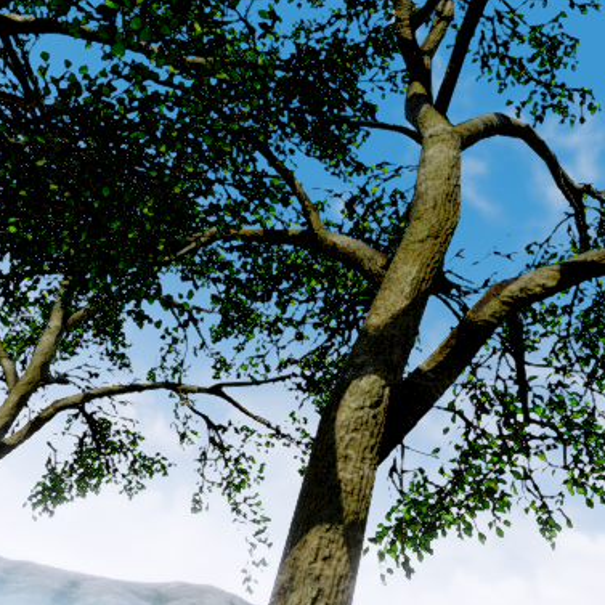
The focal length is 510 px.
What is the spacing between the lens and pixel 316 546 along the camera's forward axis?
15.2ft

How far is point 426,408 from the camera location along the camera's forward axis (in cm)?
581

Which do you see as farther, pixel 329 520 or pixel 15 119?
pixel 15 119

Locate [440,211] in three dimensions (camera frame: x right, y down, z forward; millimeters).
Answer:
(1881, -1215, 6907)

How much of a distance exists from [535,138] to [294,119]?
7118 millimetres

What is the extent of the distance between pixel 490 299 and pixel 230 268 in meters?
5.37

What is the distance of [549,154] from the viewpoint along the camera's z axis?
13.2 meters

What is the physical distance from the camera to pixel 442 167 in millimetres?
7530

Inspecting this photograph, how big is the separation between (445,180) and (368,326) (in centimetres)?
277

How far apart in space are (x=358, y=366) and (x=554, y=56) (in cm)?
1386

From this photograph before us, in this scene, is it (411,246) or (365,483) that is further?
(411,246)

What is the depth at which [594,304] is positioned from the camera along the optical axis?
18.8 meters

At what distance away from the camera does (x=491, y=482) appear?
10383mm

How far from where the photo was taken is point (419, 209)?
23.0 ft

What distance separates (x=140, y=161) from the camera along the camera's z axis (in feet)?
28.4

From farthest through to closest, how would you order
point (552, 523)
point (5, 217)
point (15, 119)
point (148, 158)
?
point (5, 217)
point (552, 523)
point (148, 158)
point (15, 119)

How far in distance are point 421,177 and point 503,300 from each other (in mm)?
2261

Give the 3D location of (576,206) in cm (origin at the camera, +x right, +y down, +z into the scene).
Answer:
(763, -263, 1402)

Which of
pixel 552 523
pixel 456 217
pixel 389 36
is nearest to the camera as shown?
pixel 456 217

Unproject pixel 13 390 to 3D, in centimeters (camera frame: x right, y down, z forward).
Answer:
(-1175, 367, 2142)

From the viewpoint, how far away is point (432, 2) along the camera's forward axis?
11.1 meters

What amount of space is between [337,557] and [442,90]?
25.6ft

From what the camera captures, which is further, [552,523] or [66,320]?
[66,320]
